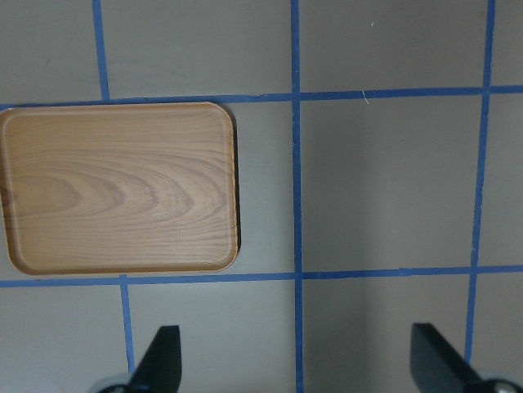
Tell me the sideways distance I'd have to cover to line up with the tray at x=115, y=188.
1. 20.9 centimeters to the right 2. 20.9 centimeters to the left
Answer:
2.
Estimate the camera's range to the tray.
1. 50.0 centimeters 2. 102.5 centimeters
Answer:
1.
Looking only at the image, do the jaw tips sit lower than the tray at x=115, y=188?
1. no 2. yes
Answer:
2.
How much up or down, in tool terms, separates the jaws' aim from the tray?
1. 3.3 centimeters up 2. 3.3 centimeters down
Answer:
1.
